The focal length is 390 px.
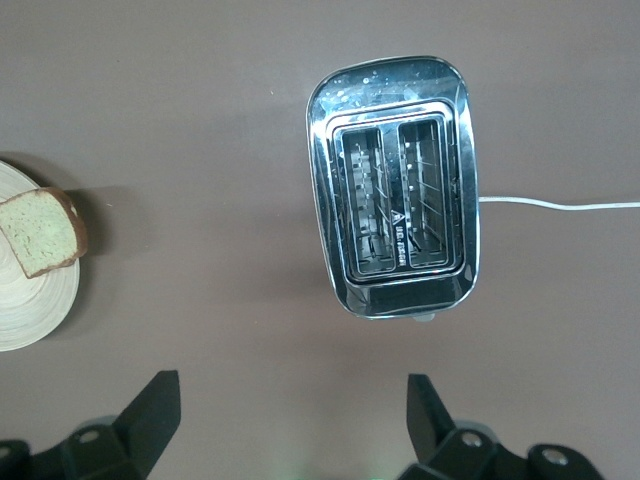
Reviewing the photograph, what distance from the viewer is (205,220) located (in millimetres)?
575

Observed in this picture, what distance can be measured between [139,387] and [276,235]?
0.360m

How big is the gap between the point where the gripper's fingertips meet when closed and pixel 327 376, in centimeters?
49.1

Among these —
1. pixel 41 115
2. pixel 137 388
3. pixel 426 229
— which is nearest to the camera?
pixel 426 229

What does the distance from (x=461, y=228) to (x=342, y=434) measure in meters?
0.450

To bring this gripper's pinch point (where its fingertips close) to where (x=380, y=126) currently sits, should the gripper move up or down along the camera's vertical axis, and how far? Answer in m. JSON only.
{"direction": "up", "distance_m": 0.165}

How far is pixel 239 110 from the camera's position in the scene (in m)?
0.535

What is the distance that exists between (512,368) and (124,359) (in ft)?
2.071

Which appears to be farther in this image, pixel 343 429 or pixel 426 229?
pixel 343 429

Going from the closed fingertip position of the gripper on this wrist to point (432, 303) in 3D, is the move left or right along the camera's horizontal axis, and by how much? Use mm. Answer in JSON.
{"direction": "right", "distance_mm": 123}

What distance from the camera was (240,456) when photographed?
2.214ft

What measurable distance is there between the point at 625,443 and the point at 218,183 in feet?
2.535

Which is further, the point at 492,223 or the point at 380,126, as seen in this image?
the point at 492,223

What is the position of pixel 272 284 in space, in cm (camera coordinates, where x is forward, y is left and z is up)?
(59.4, 7.7, -6.6)

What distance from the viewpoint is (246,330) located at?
0.615 metres

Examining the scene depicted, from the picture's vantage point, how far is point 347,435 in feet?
2.143

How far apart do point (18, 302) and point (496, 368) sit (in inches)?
29.89

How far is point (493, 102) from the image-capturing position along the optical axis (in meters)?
0.516

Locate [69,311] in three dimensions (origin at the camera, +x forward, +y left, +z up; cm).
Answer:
(62.3, 41.1, -11.4)

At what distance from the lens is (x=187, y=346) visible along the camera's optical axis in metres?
0.627

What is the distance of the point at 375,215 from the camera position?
0.458 meters

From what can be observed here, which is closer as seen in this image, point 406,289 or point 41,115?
point 406,289

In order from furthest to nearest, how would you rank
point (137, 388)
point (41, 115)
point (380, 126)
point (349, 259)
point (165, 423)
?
point (137, 388)
point (41, 115)
point (349, 259)
point (380, 126)
point (165, 423)

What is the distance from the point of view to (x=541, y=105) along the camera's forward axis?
20.24 inches

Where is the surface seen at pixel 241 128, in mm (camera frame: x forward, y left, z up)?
(540, 113, 158)

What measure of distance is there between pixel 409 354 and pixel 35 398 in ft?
2.121

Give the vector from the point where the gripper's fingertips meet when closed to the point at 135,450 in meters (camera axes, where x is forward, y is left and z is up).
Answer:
(-0.047, 0.046, -0.004)
